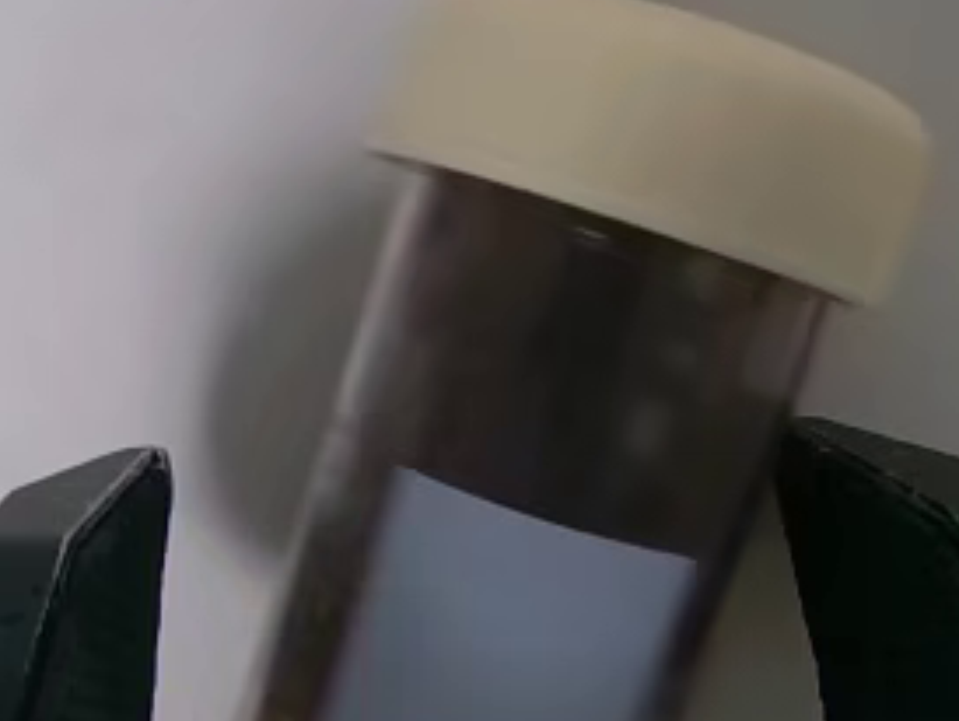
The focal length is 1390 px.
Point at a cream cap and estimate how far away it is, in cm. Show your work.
Location: (645, 113)
Edges: (413, 44), (913, 202)
Span in pixels = √((913 − 413)² + (202 − 44)²) = 524 px
Actual span ≈ 3.3 cm
Depth = focal length × actual span ÷ span in pixels = 1390 × 3.3 ÷ 524 = 8.8 cm
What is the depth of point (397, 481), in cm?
8.8
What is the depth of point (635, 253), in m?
0.082
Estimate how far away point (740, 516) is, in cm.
8.9
